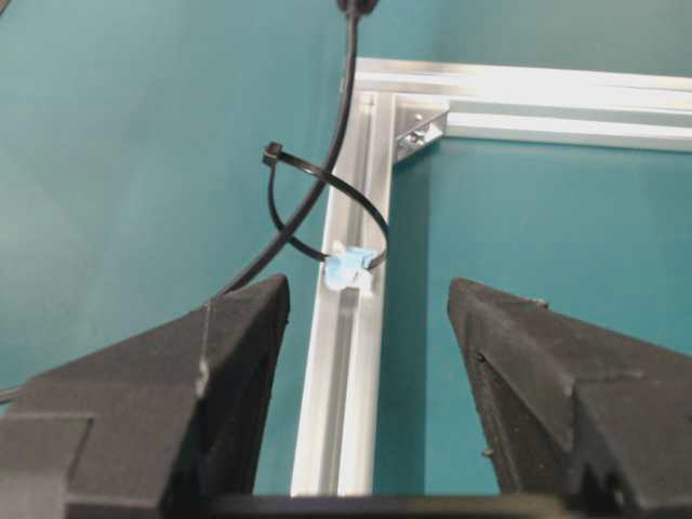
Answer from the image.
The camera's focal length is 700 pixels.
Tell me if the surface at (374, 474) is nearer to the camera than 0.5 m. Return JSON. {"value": true}
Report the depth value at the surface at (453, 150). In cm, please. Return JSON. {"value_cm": 39.9}
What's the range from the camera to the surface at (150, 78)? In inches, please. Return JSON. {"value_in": 18.3}
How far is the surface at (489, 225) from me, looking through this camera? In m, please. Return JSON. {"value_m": 0.362}
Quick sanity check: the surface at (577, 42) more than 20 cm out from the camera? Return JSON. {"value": true}
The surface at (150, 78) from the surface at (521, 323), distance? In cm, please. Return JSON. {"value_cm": 41.2}
